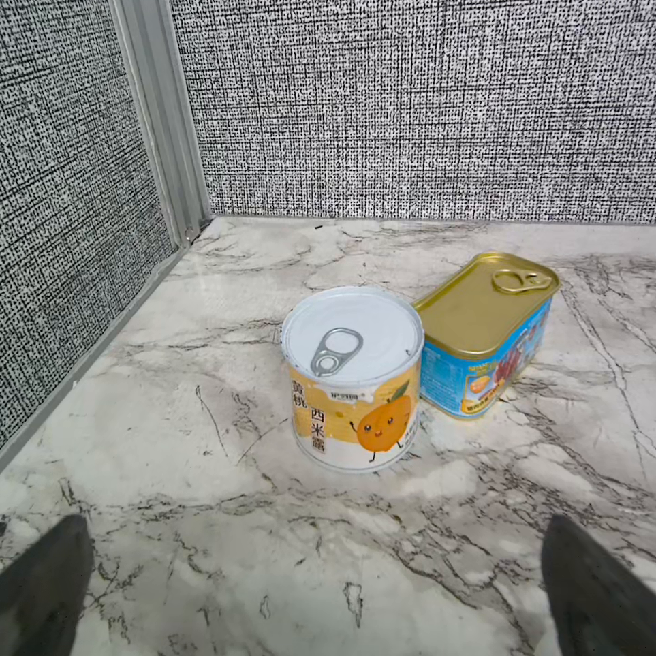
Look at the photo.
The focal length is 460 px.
Q: the round white-topped can, width
A: Roughly 63mm.
Q: Which is the closer of the two, the round white-topped can or the gold-lidded blue tin?
A: The round white-topped can.
Q: Please estimate how far the gold-lidded blue tin seen at (487,335) lies from the round white-topped can seen at (351,383).
A: Roughly 86mm.
